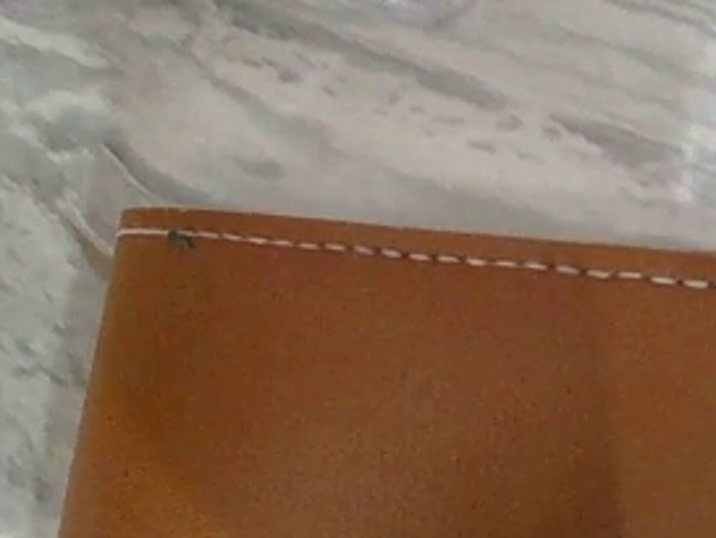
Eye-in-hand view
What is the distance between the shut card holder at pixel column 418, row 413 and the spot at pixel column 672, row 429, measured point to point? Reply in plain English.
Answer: About 24 mm apart.
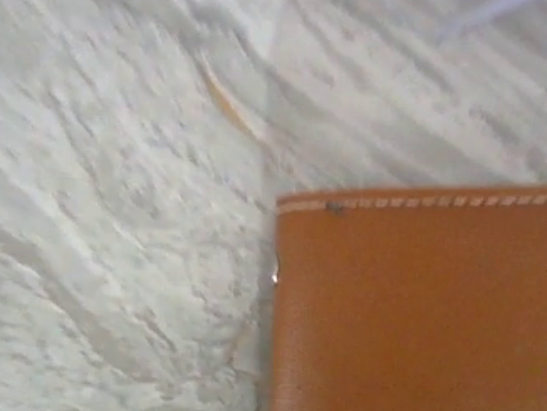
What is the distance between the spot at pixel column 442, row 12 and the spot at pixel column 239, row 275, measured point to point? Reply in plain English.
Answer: About 82 mm apart.
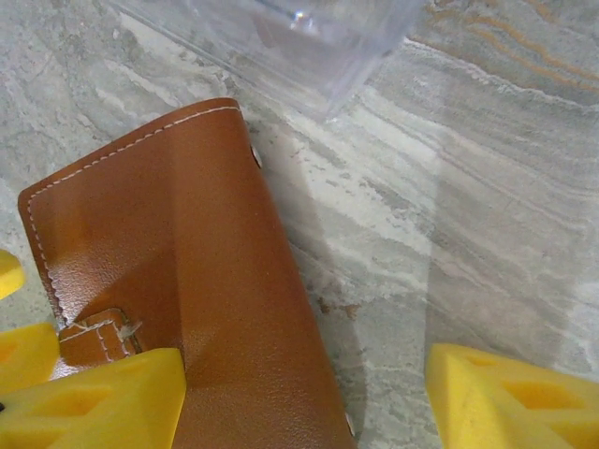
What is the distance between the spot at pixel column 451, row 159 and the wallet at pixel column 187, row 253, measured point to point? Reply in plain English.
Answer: About 70 mm apart.
